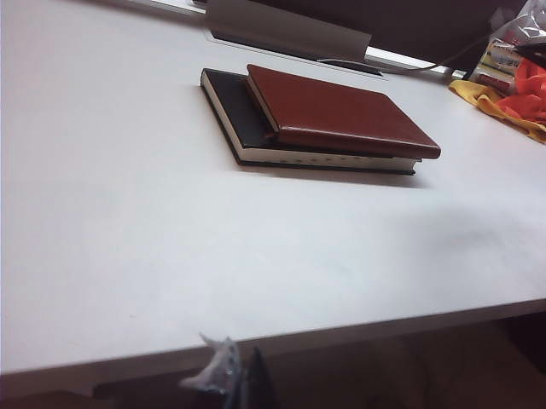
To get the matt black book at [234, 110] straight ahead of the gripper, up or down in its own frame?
down

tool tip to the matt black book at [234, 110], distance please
about 13.7 inches

